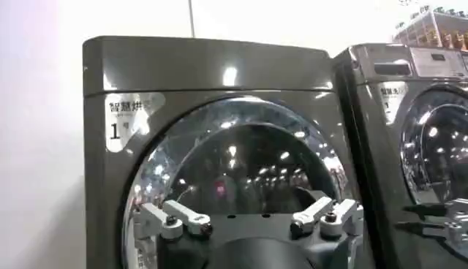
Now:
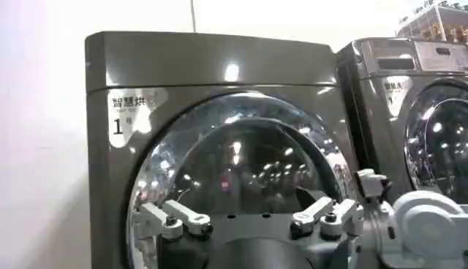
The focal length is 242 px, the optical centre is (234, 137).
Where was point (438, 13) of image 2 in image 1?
[434, 19]
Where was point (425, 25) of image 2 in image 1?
[421, 30]
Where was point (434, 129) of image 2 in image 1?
[430, 134]
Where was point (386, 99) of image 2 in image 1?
[382, 104]
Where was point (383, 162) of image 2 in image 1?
[379, 167]
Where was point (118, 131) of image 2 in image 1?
[115, 136]
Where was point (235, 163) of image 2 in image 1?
[231, 167]
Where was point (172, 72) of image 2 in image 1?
[170, 77]
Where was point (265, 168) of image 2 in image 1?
[260, 173]
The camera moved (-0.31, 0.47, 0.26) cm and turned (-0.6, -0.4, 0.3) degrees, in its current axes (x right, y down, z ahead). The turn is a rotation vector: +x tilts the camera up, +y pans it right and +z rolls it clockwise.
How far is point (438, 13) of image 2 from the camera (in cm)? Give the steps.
In image 1: (434, 19)
Lens distortion: small
With the camera's turn undone = (434, 19) rotated by (0.6, 0.4, -0.3) degrees = (437, 14)
Shift in x = 437 − 438 = -1 px, too small to triangulate
Depth ≈ 161.1 cm
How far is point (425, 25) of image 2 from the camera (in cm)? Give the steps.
In image 1: (421, 30)
Lens distortion: small
With the camera's turn undone = (421, 30) rotated by (0.6, 0.4, -0.3) degrees = (424, 25)
Shift in x = 424 − 425 = -1 px, too small to triangulate
Depth ≈ 165.4 cm
